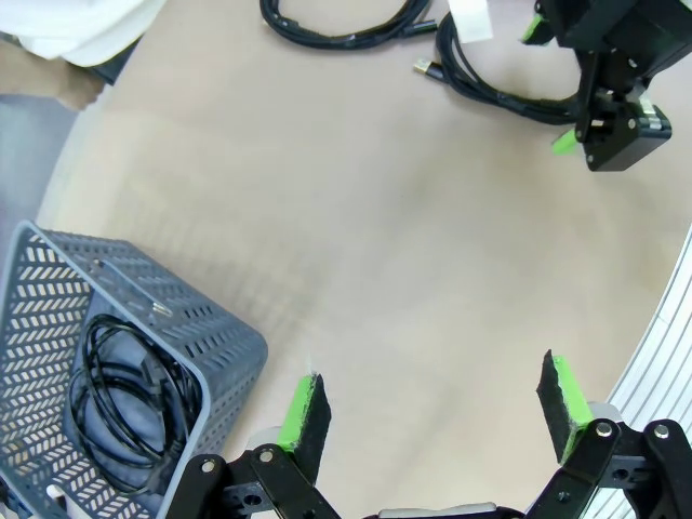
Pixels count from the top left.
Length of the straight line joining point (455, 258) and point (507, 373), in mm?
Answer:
107 mm.
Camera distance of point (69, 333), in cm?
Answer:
34.6 cm.
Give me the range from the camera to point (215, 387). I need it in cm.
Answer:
21.6 cm.
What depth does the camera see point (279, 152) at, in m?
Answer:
0.328 m.
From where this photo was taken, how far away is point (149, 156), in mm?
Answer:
350 mm.
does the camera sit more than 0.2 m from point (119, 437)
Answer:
Yes.
